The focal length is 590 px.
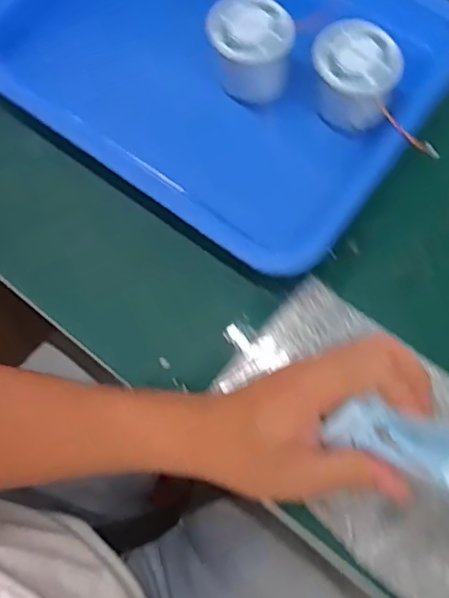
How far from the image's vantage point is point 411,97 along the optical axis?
419 millimetres

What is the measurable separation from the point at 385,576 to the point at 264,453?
113 millimetres

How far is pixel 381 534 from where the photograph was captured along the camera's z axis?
14.27 inches

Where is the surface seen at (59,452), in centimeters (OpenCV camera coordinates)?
(-9.3, 8.8, 37.2)

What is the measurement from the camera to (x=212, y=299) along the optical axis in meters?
0.429

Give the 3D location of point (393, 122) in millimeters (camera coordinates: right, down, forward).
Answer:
(124, -128, 409)

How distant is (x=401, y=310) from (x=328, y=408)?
142mm

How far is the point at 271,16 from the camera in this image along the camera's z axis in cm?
41.2

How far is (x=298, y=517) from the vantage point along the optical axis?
0.375 meters

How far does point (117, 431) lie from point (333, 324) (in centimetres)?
15.4

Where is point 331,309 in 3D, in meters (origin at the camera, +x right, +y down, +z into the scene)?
(0.077, 0.006, 0.408)

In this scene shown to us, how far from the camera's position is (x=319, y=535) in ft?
1.220

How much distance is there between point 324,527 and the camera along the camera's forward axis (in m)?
0.371

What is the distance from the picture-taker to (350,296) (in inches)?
16.86

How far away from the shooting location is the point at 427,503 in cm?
36.1

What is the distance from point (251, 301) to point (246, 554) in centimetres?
24.4
